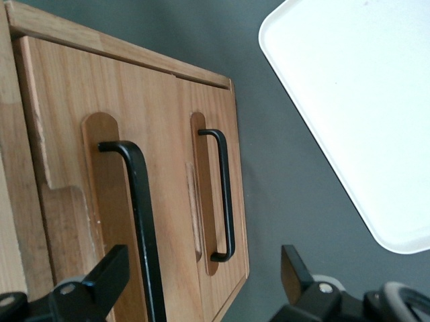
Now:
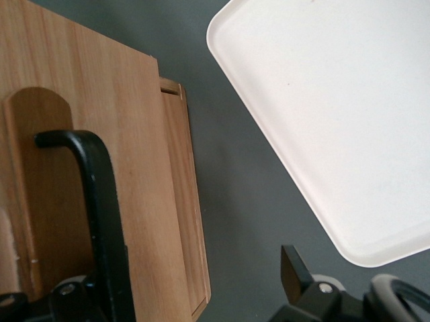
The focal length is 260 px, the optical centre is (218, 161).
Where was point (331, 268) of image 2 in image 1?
[366, 253]
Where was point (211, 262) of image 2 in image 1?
[251, 242]
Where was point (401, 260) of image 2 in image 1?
out of view
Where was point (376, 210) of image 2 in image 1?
[414, 202]
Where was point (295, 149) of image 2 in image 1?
[339, 143]
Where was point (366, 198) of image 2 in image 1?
[405, 191]
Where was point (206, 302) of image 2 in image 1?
[246, 277]
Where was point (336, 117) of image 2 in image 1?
[381, 114]
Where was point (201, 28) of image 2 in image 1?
[253, 26]
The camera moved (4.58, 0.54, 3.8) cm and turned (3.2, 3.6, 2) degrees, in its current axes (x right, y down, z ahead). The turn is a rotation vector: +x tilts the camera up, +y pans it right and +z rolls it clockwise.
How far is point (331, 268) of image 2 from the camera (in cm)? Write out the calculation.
In image 1: (366, 253)
Lens distortion: small
With the camera's turn undone = (366, 253) rotated by (-3.2, -3.6, -2) degrees = (351, 261)
Parallax in x = 351 - 331 = 20 px
Pixels from centre = 351 - 218 = 133 px
Depth = (focal length × move right - pixels from centre × move ahead) / parallax = (260 × 4.58 - 133 × 3.8) / 20 = (1190.8 - 505.4) / 20 = 685.4 / 20 = 34.3 cm
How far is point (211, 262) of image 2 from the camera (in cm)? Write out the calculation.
In image 1: (251, 242)
Lens distortion: small
With the camera's turn undone = (251, 242) rotated by (-3.2, -3.6, -2) degrees = (238, 257)
Parallax in x = 238 - 211 = 27 px
Pixels from centre = 238 - 218 = 20 px
Depth = (focal length × move right - pixels from centre × move ahead) / parallax = (260 × 4.58 - 20 × 3.8) / 27 = (1190.8 - 76) / 27 = 1114.8 / 27 = 41.3 cm
